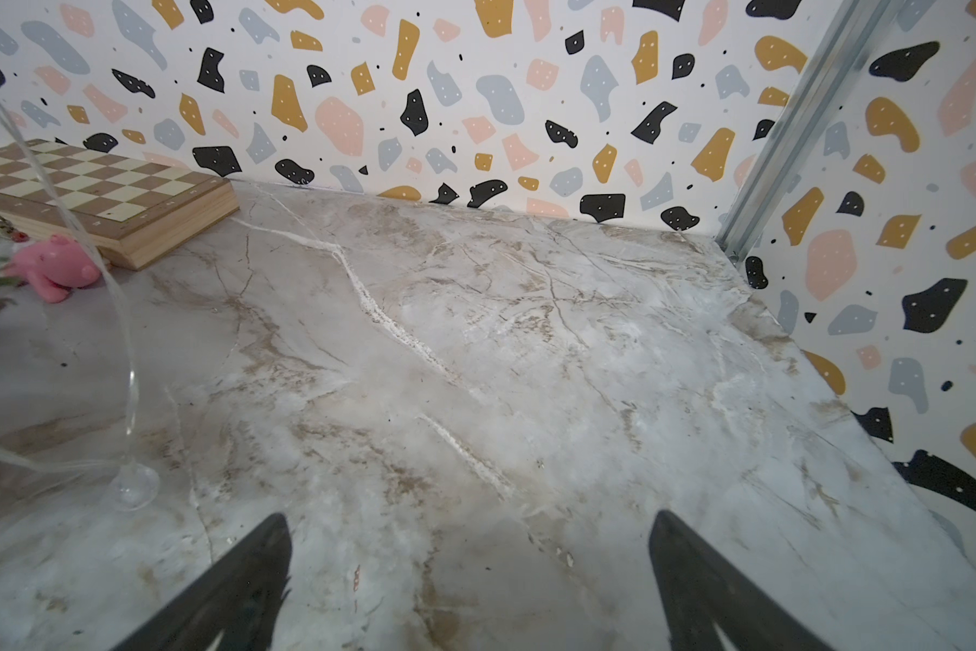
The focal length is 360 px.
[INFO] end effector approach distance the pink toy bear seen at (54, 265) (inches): 7.3
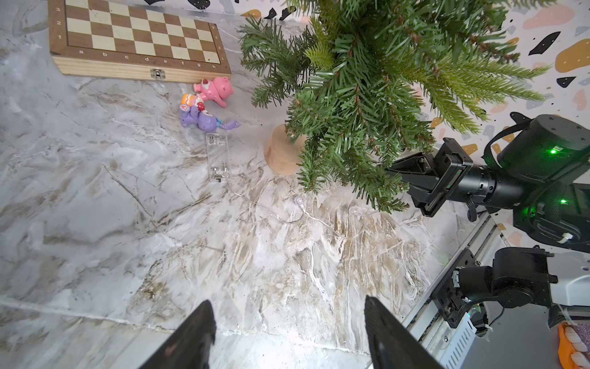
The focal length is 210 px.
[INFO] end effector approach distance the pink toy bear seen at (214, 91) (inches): 13.3
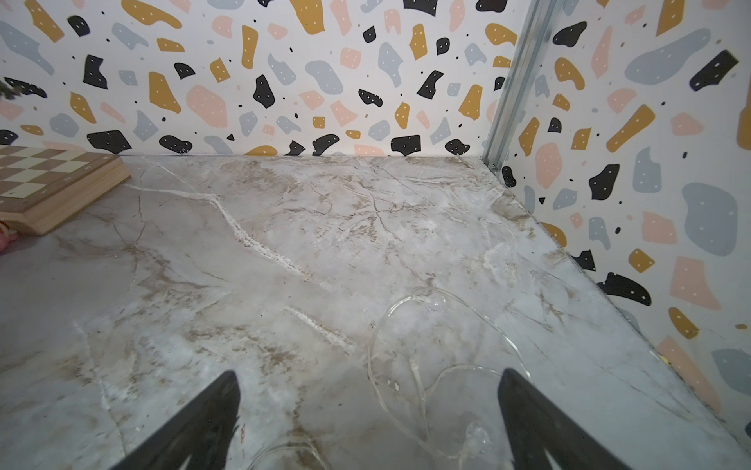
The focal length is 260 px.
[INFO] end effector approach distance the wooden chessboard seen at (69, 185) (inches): 8.3
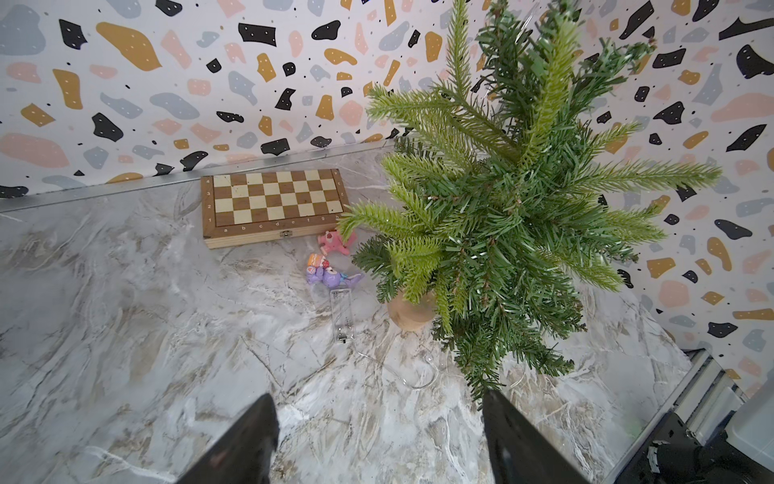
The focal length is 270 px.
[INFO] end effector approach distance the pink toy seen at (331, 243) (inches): 14.4
